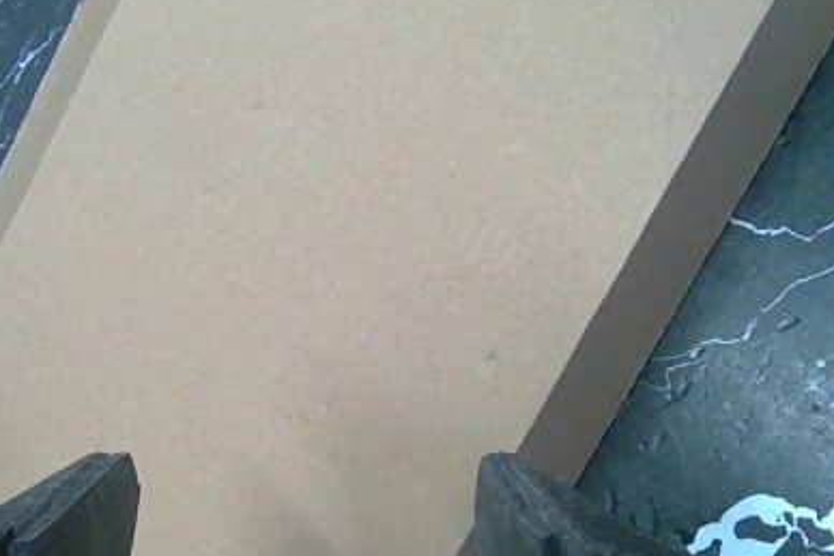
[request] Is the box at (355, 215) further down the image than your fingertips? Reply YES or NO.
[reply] NO.
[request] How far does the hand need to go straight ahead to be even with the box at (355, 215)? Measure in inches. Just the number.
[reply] 3.1
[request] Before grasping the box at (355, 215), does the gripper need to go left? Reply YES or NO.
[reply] NO.
